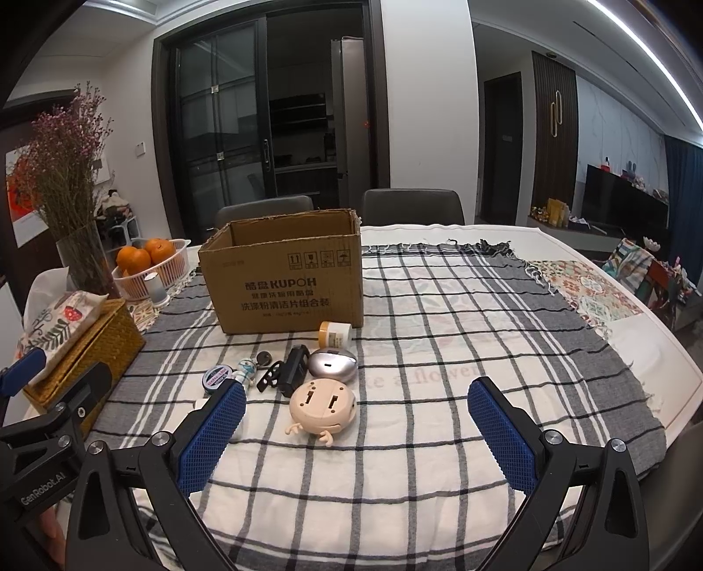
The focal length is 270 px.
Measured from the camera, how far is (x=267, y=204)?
0.843 metres

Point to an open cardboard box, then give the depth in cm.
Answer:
(286, 286), 36.6 cm

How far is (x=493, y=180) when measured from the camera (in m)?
2.805

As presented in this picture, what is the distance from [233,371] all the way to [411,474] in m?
0.263

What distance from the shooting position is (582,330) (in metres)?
0.357

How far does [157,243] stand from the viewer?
544 mm

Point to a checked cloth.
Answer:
[440,334]

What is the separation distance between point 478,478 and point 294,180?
3639 millimetres

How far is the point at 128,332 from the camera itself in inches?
13.73

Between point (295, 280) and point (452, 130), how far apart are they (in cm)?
157.5

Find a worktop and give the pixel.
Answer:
(650, 347)

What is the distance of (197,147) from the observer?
4.559 feet

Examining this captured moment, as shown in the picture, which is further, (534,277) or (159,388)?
(534,277)

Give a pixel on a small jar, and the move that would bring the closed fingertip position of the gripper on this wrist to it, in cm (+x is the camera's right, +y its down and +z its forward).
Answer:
(335, 333), offset (-2.7, 0.3, 22.4)

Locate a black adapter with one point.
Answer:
[293, 371]

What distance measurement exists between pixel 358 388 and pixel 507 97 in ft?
11.637

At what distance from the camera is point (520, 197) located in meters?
2.498

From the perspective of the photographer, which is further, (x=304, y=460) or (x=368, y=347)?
(x=368, y=347)

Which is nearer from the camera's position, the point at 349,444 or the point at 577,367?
the point at 349,444

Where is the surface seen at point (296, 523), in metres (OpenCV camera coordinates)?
(-0.052, 0.197, 0.178)

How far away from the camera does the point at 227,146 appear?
1418 mm

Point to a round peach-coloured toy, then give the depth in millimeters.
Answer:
[323, 404], 259 millimeters

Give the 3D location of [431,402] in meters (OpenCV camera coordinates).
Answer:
(0.088, 0.115, 0.291)
